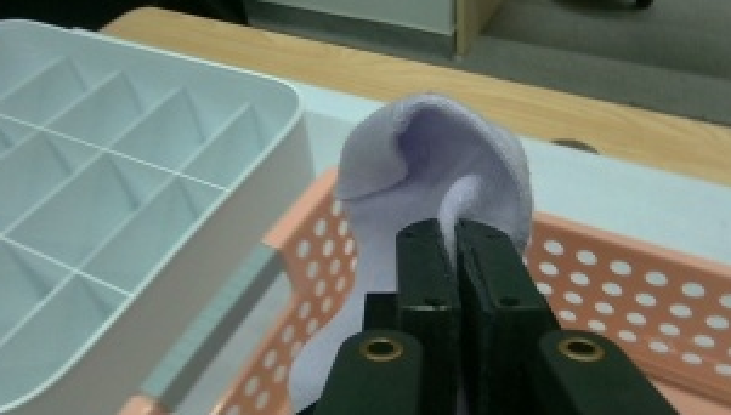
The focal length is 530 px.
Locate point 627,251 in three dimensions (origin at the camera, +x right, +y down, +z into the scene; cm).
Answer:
(11.2, 1.9, 21.6)

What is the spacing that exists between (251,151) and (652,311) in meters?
0.273

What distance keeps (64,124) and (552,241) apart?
1.121 feet

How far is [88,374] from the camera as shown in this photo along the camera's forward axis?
0.743 ft

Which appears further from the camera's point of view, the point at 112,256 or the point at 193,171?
the point at 193,171

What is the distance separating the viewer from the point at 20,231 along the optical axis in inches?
12.37

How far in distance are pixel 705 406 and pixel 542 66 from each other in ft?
4.548

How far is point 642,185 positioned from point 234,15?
4.845ft

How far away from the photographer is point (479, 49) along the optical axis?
62.32 inches

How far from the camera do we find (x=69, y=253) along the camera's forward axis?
34.4 centimetres

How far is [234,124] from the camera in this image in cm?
35.9

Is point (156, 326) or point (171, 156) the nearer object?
point (156, 326)

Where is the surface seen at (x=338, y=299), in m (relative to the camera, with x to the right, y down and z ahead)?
(-0.014, 0.052, 0.297)

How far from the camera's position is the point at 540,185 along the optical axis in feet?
1.181

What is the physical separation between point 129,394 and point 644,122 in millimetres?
409

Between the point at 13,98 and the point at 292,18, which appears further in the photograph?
the point at 292,18

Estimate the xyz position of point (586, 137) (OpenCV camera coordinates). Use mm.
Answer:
(178, -57, 415)

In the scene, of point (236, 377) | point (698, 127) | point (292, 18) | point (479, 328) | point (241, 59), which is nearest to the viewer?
point (479, 328)

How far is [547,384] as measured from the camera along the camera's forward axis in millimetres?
64

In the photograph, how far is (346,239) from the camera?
28.7cm

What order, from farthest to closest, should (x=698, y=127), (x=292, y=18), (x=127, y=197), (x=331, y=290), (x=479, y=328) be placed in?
(x=292, y=18) → (x=698, y=127) → (x=127, y=197) → (x=331, y=290) → (x=479, y=328)

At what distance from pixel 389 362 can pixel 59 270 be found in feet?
0.931

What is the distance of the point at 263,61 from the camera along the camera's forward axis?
0.548 m
